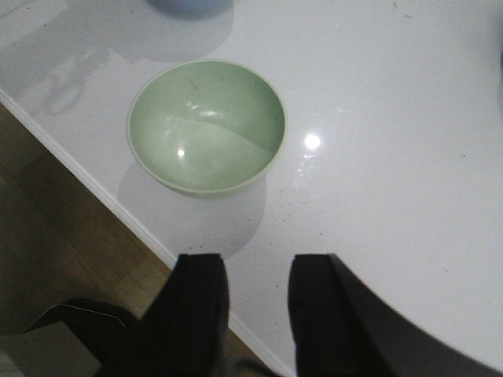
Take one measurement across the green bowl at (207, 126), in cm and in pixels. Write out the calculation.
Actual size ≈ 12.9 cm
Opposite edges: (128, 127), (284, 127)
Size in pixels = 284 - 128 = 156 px
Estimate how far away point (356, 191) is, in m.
0.368
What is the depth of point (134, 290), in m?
1.127
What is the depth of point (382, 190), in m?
0.370
